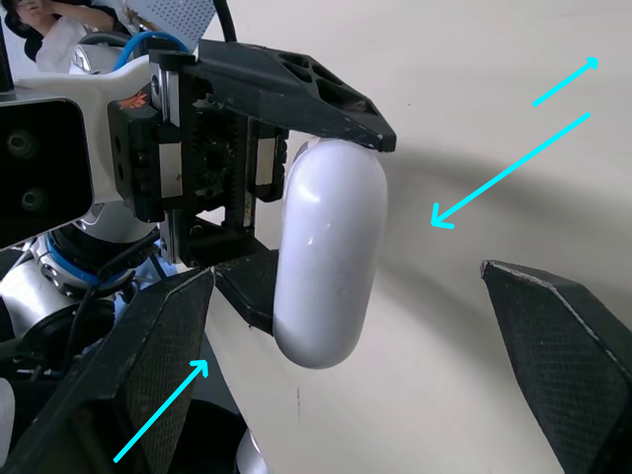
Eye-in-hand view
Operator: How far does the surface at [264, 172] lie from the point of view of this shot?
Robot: Around 6 inches
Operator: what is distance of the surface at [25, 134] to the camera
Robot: Around 5 inches
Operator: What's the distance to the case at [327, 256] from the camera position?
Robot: Around 3 inches
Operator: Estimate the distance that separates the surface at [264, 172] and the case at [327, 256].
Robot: Around 3 inches
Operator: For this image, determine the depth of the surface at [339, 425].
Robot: Around 8 inches
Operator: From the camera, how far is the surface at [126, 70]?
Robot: Around 6 inches
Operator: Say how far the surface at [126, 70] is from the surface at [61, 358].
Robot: Around 9 inches
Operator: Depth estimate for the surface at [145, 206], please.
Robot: Around 5 inches
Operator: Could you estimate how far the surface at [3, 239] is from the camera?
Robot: Around 5 inches
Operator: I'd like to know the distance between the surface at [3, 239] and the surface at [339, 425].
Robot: Around 7 inches
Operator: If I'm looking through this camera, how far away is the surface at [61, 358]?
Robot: Around 11 inches
